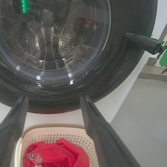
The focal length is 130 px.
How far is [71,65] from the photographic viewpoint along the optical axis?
1.373 ft

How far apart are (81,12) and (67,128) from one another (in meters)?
0.40

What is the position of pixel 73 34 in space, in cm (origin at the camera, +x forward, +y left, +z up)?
(37.3, 2.7, 13.6)

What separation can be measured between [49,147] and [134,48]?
37.9cm

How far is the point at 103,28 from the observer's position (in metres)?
0.36

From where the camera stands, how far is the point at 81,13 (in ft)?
1.11

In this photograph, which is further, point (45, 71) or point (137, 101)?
point (137, 101)

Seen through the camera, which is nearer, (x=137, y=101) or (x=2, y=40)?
(x=2, y=40)

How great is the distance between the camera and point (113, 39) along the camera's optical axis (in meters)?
0.36

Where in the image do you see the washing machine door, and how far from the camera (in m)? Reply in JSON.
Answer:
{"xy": [46, 38], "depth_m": 0.367}

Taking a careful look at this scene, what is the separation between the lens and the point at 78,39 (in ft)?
1.25

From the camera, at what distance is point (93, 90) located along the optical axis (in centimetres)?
40.8

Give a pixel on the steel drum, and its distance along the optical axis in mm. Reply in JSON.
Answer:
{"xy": [28, 44], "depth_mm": 364}

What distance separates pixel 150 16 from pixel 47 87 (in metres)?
0.31

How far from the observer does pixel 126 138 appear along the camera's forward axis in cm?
75.5

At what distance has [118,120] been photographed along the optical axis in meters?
0.86

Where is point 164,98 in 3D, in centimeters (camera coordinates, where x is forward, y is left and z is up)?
(129.4, -70.1, -13.7)

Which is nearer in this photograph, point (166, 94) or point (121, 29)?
point (121, 29)

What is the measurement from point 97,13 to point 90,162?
0.51 metres
